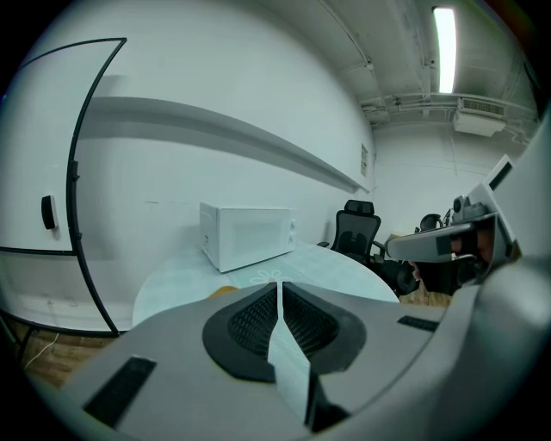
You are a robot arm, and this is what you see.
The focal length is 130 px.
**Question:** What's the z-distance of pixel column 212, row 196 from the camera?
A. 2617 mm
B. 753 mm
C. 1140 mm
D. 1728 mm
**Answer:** B

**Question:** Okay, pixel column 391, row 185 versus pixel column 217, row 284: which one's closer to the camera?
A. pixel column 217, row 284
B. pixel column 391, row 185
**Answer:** A

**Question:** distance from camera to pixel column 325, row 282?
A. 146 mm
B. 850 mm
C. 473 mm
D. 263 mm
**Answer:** C

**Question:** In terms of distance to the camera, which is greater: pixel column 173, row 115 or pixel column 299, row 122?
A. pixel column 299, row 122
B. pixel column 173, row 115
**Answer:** A

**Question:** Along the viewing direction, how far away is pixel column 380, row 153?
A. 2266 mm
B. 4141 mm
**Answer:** A

